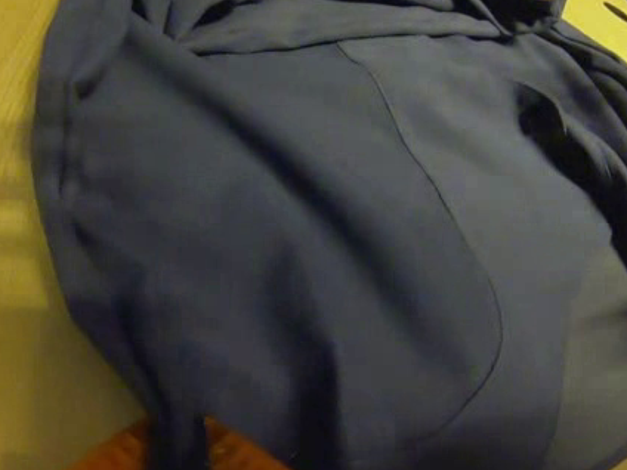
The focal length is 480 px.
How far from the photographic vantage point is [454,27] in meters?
0.286

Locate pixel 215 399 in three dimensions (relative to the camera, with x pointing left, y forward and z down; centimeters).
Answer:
(2.8, 13.9, 5.9)

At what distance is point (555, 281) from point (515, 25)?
215 millimetres

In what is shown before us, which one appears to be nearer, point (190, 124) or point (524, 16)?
point (190, 124)

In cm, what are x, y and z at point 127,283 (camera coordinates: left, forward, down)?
(6.2, 15.1, 1.9)

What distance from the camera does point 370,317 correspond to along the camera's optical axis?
165 mm

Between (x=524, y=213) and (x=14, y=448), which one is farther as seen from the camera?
(x=524, y=213)

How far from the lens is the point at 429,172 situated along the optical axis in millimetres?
211

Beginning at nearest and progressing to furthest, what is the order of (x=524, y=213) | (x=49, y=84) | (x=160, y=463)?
(x=160, y=463), (x=49, y=84), (x=524, y=213)

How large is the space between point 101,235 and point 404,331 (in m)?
0.116

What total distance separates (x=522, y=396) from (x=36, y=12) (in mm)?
342

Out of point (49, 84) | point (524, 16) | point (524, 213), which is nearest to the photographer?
point (49, 84)

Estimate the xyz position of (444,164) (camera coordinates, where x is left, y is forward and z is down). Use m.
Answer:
(-0.063, 0.217, -0.036)

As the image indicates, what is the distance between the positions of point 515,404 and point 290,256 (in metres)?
0.110

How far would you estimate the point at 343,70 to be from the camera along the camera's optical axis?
0.779 ft

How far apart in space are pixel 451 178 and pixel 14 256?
18.9 centimetres

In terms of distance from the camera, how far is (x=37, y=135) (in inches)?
6.62

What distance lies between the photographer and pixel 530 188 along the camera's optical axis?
8.79 inches

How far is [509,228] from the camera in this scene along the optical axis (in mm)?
206

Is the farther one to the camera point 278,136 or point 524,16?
point 524,16

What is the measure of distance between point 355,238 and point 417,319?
0.042m

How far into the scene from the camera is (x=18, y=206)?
158mm

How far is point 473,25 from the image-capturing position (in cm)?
29.1
